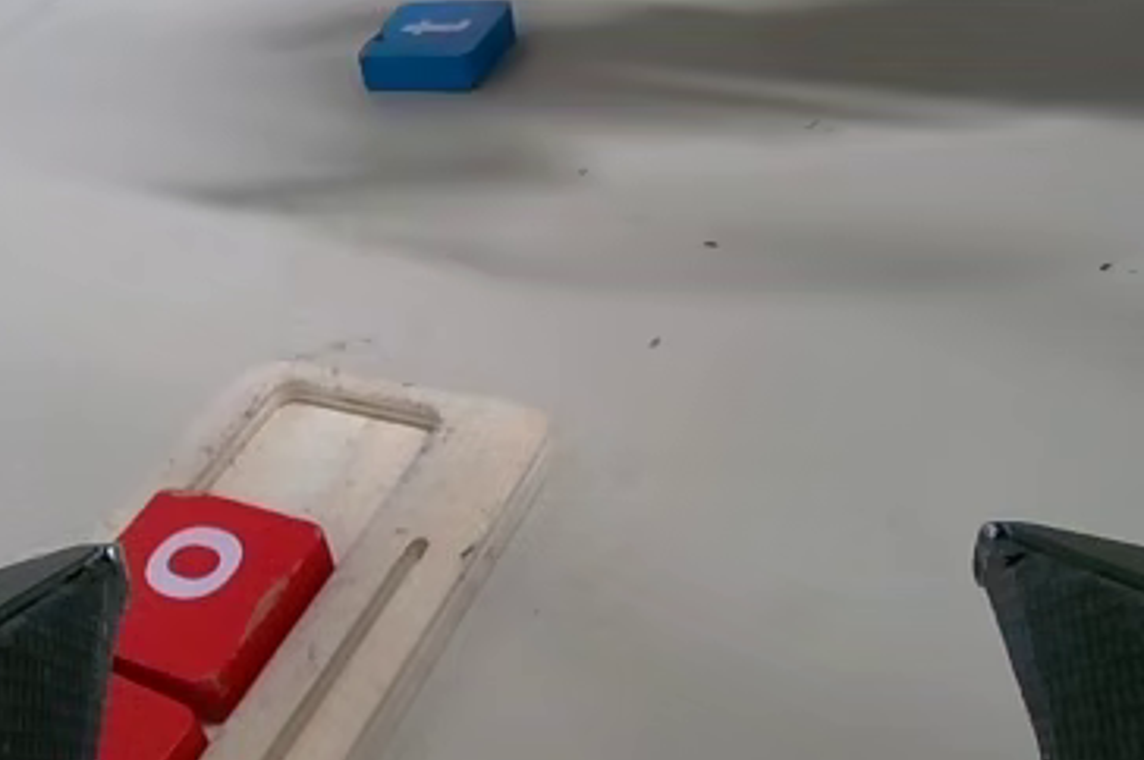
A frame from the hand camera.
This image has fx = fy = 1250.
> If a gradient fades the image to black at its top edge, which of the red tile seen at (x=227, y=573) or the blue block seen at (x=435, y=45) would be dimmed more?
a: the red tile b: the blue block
b
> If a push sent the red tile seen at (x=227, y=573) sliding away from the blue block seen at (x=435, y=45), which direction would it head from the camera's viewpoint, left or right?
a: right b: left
b
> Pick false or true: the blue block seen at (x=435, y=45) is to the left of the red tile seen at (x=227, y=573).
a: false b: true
a
